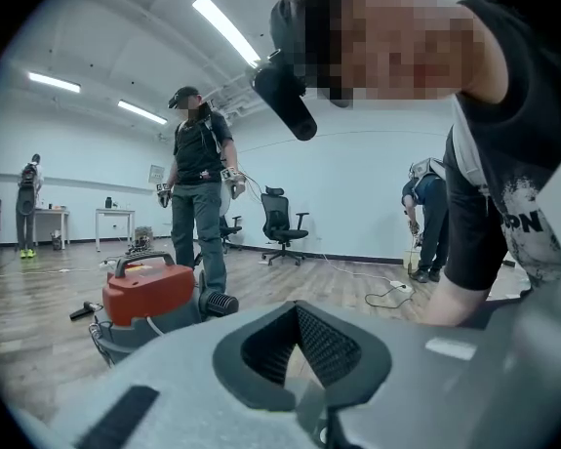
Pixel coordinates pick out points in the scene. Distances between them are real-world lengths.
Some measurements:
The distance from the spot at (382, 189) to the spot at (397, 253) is 3 ft.
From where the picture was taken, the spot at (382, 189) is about 7 ft away.
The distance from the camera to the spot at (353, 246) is 7 ft.
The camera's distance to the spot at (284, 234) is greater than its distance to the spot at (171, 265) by 6 ft.
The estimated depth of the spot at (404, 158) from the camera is 6 ft.
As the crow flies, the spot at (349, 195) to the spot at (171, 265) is 8 ft.
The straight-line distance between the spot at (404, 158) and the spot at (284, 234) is 8 ft.
